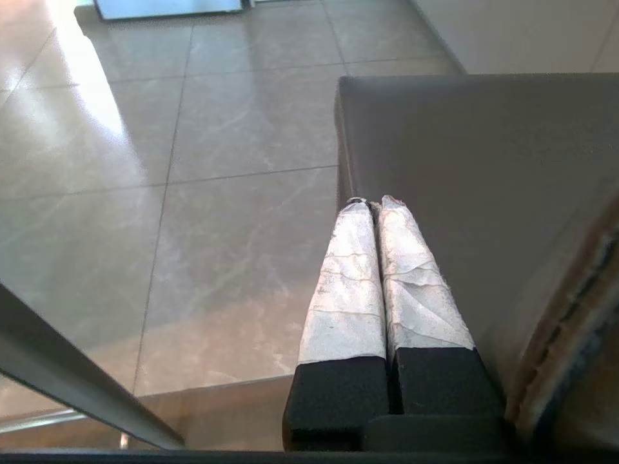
Could you estimate how far pixel (458,208) is from the camera? (in inches) Round it. Use a full sentence. -> The scene depth at pixel (458,208) is 12 inches.
So which is further, pixel (248,67) or pixel (264,367)? Use a full sentence. -> For pixel (248,67) versus pixel (264,367), the deeper object is pixel (248,67).
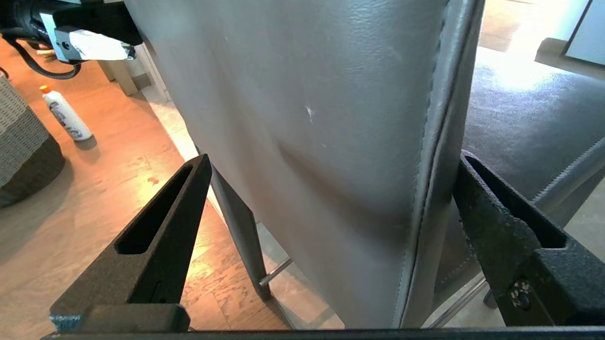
Could you estimate how far the white bottle @ (66,115) is from the camera? (in inches) Round it. Use a full sentence. -> The scene depth at the white bottle @ (66,115) is 53 inches.
So which is further, the floor @ (94,156) or the dark seat @ (524,99)? Use a full sentence. -> For the floor @ (94,156) versus the dark seat @ (524,99), the deeper object is the floor.
